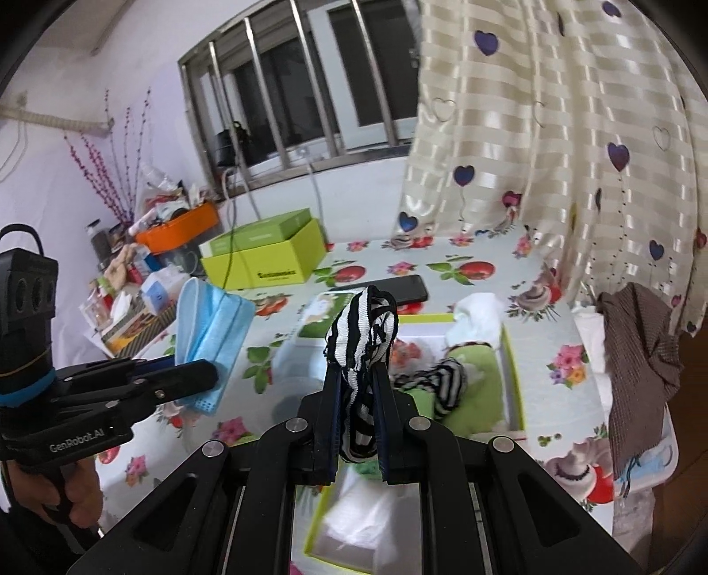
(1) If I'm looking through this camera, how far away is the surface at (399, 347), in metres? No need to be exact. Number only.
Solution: 0.29
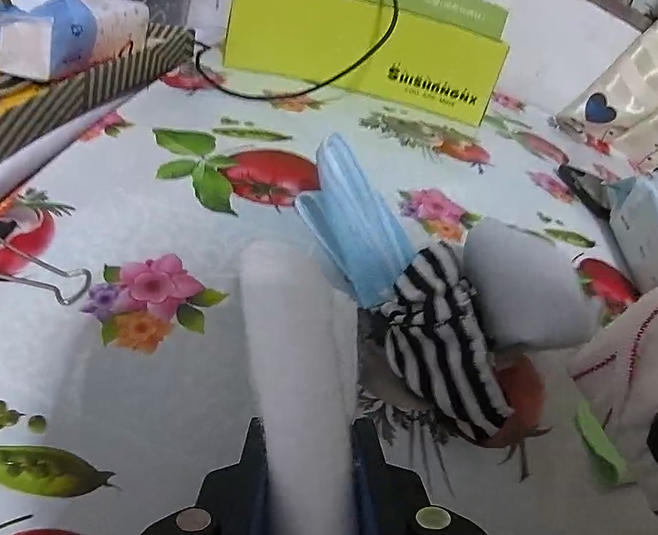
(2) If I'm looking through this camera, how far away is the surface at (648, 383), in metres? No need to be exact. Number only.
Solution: 0.10
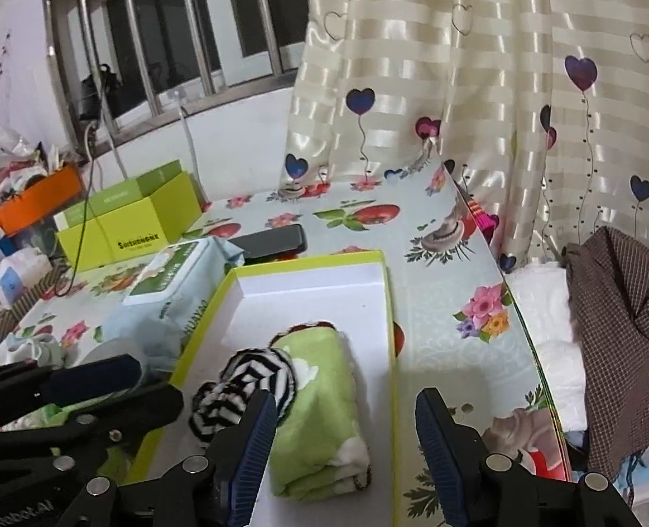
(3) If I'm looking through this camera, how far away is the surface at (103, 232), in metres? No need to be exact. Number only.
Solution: 0.52
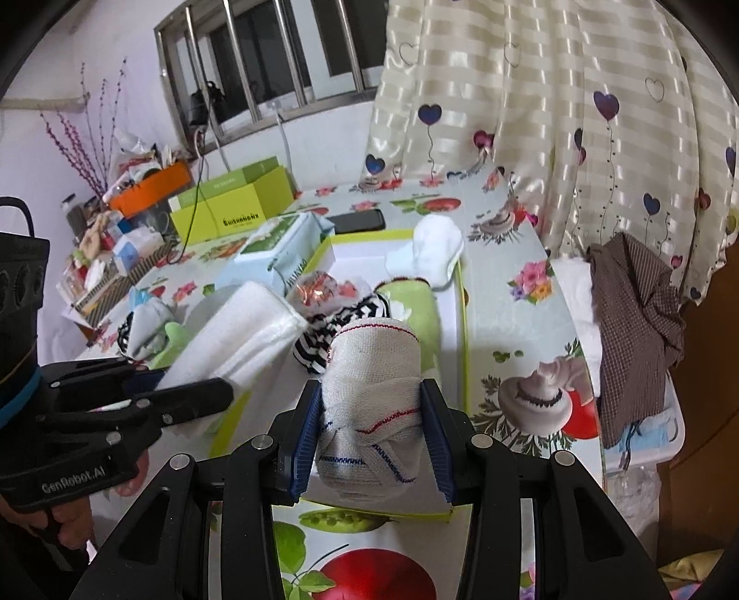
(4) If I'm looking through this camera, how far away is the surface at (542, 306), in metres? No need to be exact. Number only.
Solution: 0.22
